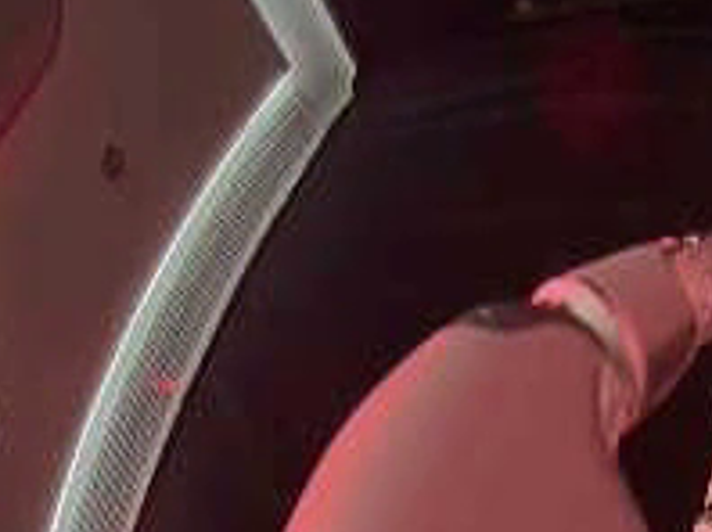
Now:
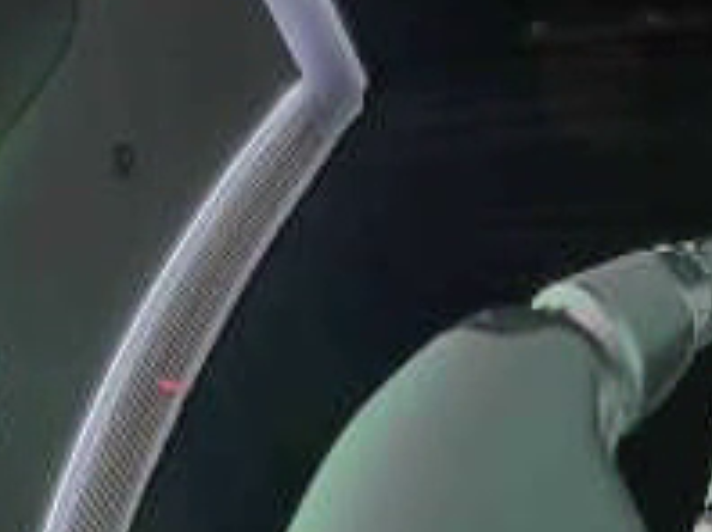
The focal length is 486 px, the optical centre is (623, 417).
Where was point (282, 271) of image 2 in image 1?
[277, 262]
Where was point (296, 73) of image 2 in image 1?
[284, 65]
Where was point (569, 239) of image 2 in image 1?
[563, 209]
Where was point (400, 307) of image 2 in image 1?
[396, 288]
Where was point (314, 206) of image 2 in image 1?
[307, 196]
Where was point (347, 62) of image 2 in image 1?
[334, 52]
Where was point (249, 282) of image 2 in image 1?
[245, 276]
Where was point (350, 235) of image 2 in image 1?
[343, 221]
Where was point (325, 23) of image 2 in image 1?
[311, 13]
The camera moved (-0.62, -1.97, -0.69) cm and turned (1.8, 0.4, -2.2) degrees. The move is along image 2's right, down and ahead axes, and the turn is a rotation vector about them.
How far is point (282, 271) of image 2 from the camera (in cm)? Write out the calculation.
Match in image 1: (277, 262)
Lens distortion: too large to triangulate
Depth by eye ≈ 110.2 cm
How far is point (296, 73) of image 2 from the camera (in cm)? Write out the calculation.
Match in image 1: (284, 65)
Lens distortion: too large to triangulate
Depth by eye ≈ 122.6 cm
